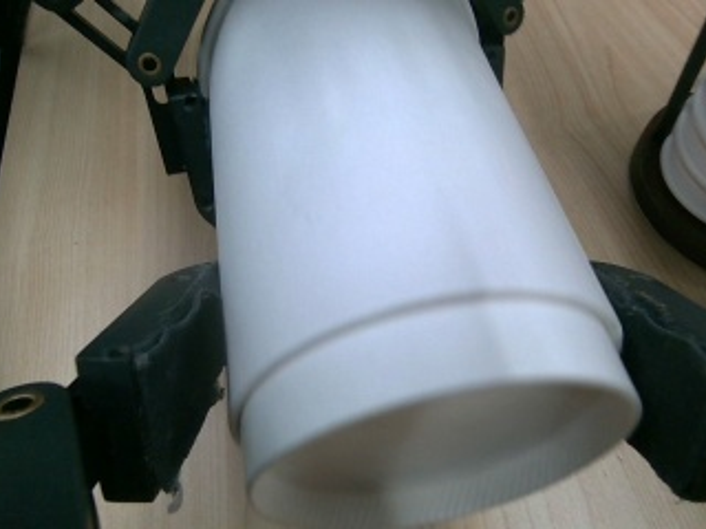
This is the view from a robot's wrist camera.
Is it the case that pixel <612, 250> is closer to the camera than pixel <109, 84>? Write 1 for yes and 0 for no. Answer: 1
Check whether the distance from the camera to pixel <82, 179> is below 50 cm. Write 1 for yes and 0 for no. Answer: 1
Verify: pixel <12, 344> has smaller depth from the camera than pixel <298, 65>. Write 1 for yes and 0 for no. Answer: 0
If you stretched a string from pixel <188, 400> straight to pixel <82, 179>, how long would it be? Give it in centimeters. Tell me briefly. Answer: Roughly 23.0 cm in a straight line.
